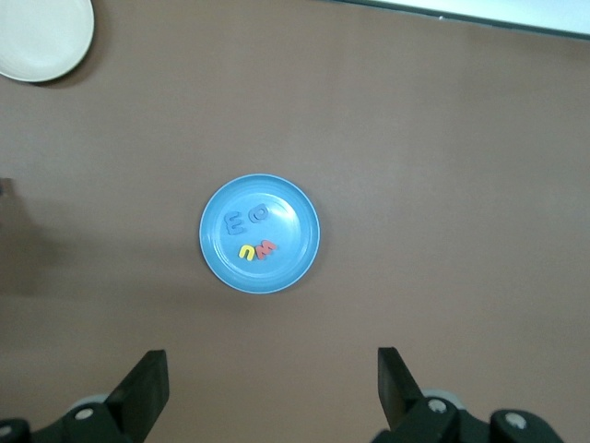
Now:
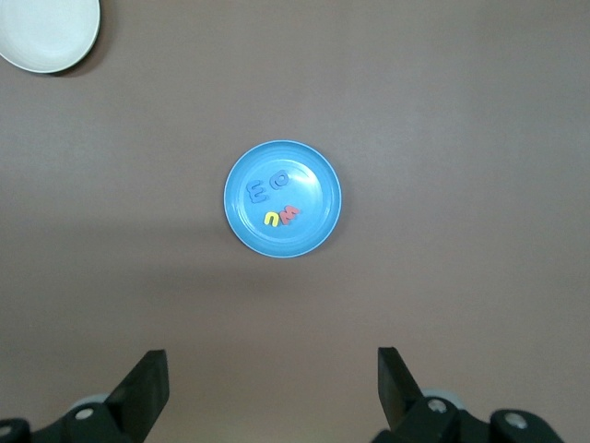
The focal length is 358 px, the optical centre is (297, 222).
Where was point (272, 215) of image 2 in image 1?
[248, 248]
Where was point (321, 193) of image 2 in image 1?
[299, 230]
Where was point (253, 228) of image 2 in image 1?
[227, 260]
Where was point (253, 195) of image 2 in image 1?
[231, 226]
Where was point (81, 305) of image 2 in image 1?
[30, 329]
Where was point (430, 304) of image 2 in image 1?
[400, 351]
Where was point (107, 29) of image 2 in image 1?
[99, 44]
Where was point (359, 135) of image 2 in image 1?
[341, 176]
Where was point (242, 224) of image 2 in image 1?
[217, 256]
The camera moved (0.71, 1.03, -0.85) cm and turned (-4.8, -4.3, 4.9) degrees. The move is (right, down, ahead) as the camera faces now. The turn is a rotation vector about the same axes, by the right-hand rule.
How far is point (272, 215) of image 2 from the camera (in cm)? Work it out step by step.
Same point in image 1: (248, 248)
Lens distortion: small
Without the rotation = (248, 248) rotated by (4.8, 4.3, -4.9) degrees = (276, 221)
Disparity in y = 221 - 215 = 6 px, too small to triangulate
Depth by eye ≈ 61.7 cm
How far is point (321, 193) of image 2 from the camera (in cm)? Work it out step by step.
Same point in image 1: (299, 230)
Lens distortion: small
Without the rotation = (299, 230) rotated by (4.8, 4.3, -4.9) degrees = (325, 199)
Disparity in y = 199 - 193 = 6 px, too small to triangulate
Depth by eye ≈ 60.9 cm
